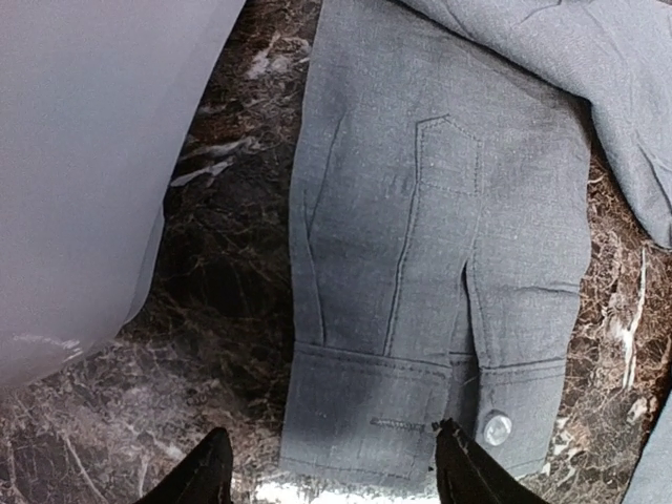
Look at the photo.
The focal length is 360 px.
distance from the pale button at pixel (x=496, y=427) to the surface at (x=291, y=483) is roughly 0.084 metres
Seen from the camera, the pale button at pixel (x=496, y=427) lies at a depth of 0.122 metres.
The sleeve cuff at pixel (x=362, y=410) lies at roughly 0.125 metres from the camera.
The camera's distance to the surface at (x=410, y=425) comes out to 0.124 metres.
Seen from the camera, the surface at (x=227, y=89) lies at a depth of 0.139 metres.
Measured in 3D, the distance from the sleeve cuff at pixel (x=362, y=410) to the surface at (x=519, y=248) is 0.089 metres.
